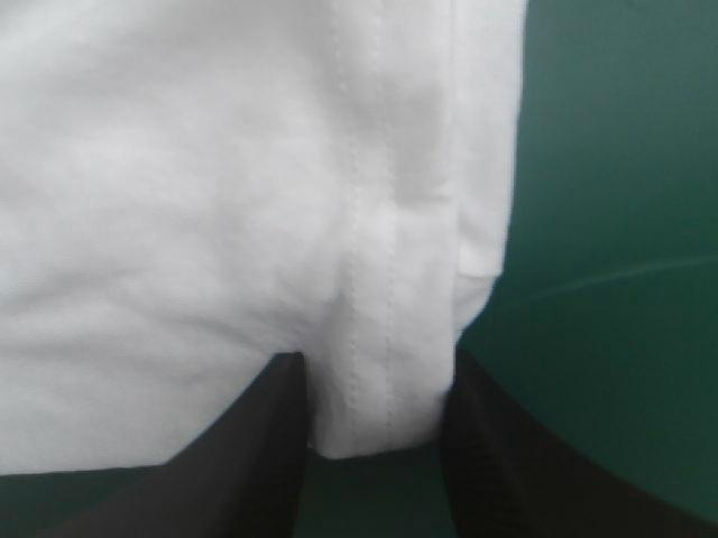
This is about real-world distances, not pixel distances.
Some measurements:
Input: I want to know how far the spot at pixel (232,399) is from the spot at pixel (399,24). Roughly is fine. Say it as you would aloud.
Output: Three inches
Input: depth of the spot at pixel (399,24)
Roughly is fine. Say it as you would aloud.
Output: Three inches
Input: Is the spot at pixel (247,414) nearer to the camera than the spot at pixel (692,500), or the other way round?
Output: The spot at pixel (247,414)
Input: Say the depth of the spot at pixel (541,246). Roughly is fine. Say it as you would aloud.
Output: Four inches
Input: Give me the range from the camera to the spot at pixel (232,399). Roughly is fine. Say it as you would aloud.
Output: Four inches
Input: What's the z-distance of the spot at pixel (473,37) from the camera? Roughly is fine. Say it as you would aloud.
Output: Four inches
